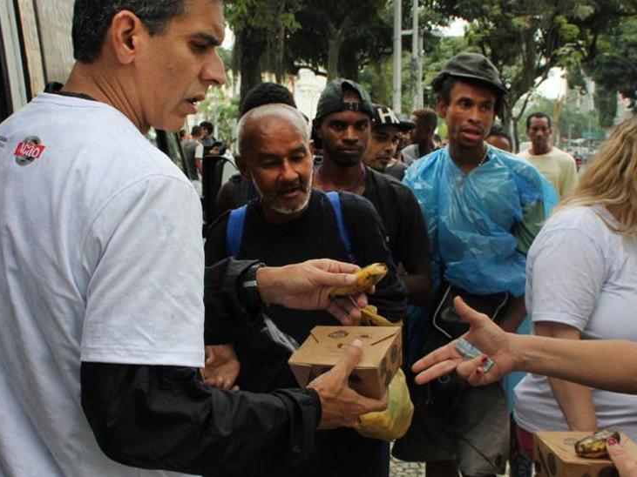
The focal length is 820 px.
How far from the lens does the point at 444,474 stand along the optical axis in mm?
3719

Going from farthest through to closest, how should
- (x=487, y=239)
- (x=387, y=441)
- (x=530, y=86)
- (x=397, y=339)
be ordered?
(x=530, y=86), (x=487, y=239), (x=387, y=441), (x=397, y=339)

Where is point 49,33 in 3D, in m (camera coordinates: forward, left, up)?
(3.73, 1.24, 0.94)

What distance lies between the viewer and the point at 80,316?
149 centimetres

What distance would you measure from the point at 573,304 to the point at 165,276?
1887mm

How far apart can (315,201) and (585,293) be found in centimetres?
102

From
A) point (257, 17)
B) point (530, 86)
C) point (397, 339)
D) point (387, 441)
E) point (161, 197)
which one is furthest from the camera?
point (530, 86)

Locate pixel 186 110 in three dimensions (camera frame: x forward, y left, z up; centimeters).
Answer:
(181, 29, 29)

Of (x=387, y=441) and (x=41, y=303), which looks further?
(x=387, y=441)

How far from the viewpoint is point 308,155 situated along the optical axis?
10.1 feet

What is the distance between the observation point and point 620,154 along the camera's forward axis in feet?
10.3

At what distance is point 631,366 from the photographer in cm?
243

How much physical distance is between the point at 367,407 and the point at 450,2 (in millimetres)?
24025

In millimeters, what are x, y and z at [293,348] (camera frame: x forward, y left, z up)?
(2692, 84, -363)

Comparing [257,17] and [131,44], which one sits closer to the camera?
[131,44]

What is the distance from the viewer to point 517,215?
12.8 ft

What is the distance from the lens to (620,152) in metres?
3.15

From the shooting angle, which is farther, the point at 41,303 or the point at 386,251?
the point at 386,251

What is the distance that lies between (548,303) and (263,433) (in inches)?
63.9

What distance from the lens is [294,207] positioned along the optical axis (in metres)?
2.94

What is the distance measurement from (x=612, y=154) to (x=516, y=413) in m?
1.08

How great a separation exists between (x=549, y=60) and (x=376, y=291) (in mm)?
23675

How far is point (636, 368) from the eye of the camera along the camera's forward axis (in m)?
2.43
